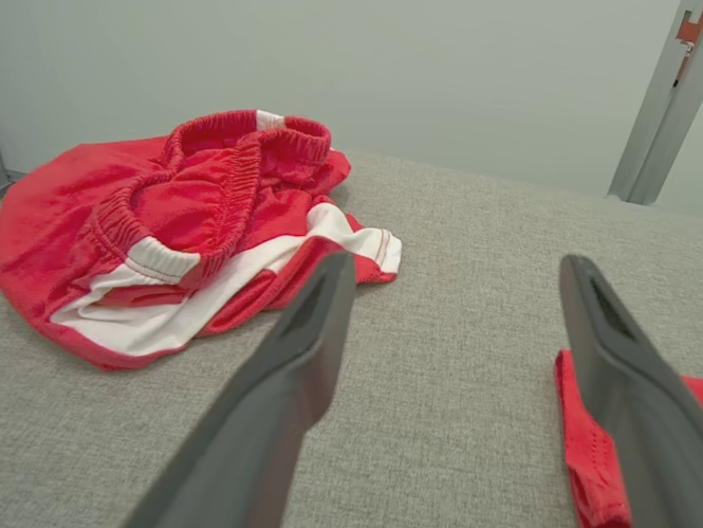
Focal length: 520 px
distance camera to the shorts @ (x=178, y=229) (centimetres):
25.6
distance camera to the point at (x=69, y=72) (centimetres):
79.7
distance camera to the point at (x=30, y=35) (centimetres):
77.8
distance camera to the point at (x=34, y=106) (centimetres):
84.2
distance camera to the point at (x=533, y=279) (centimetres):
29.5
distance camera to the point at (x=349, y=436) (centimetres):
21.2
